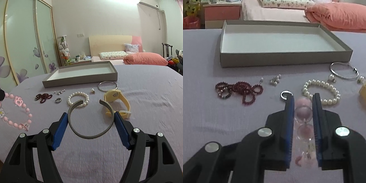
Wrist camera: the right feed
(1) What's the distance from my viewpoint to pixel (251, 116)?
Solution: approx. 10.7 inches
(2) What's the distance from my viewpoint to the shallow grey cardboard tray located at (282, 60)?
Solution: approx. 14.9 inches
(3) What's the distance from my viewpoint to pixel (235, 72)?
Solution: approx. 14.0 inches
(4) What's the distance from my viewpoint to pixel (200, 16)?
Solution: approx. 74.9 inches
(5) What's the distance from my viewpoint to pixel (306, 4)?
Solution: approx. 72.4 inches
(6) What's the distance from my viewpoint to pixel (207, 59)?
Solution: approx. 14.9 inches
